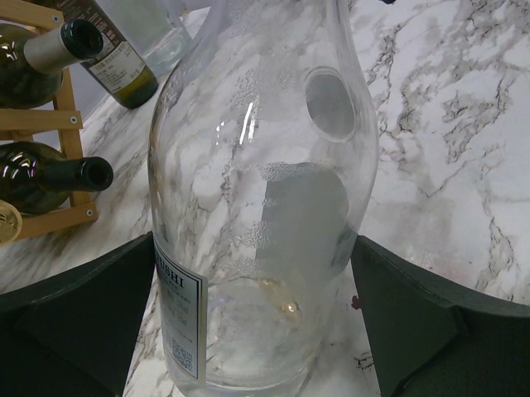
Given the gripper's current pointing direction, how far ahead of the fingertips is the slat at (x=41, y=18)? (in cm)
Roughly 27.3 cm.

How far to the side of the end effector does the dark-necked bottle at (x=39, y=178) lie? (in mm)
Just about 205 mm to the left.

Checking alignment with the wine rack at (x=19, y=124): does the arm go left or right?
Left.

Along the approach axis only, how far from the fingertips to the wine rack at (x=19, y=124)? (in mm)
176 mm from the fingertips.

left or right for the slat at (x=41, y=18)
Looks like left.

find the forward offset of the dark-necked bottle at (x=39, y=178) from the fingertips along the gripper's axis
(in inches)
Estimated 5.0 in.

